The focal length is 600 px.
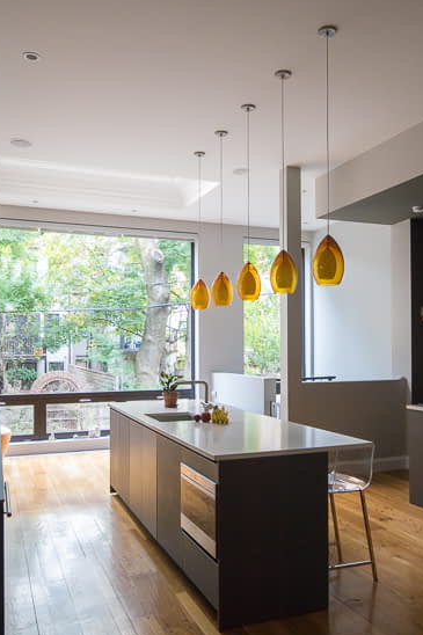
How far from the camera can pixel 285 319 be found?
5.59 meters

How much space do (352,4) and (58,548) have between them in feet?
11.6

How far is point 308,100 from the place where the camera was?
4.22m

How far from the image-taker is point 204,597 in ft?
9.53

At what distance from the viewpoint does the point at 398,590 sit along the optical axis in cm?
295

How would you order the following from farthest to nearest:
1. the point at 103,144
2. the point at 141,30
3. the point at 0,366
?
the point at 0,366, the point at 103,144, the point at 141,30

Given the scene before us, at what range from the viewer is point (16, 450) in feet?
23.4

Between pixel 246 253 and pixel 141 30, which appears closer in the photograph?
pixel 141 30

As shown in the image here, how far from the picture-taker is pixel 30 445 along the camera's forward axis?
7.18m

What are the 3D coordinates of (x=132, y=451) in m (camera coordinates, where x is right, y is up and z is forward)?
(-0.57, -0.97, 4.30)

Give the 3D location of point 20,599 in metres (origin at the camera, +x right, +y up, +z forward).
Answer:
(-0.97, -1.44, 3.00)

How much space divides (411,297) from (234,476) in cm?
393

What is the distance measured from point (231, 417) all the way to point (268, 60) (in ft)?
7.44

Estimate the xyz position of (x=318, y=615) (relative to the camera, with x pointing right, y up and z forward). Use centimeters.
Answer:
(50, -141, 271)

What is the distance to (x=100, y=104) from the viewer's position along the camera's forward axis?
14.3ft

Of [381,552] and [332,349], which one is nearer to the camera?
[381,552]

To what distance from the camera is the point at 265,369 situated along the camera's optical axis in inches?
339

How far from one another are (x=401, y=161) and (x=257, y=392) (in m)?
2.80

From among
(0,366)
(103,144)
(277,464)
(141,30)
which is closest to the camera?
(277,464)

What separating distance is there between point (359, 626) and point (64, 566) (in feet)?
5.76

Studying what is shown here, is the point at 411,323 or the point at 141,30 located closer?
the point at 141,30

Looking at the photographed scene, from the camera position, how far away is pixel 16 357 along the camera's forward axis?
7.37m

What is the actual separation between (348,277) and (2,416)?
4.77m
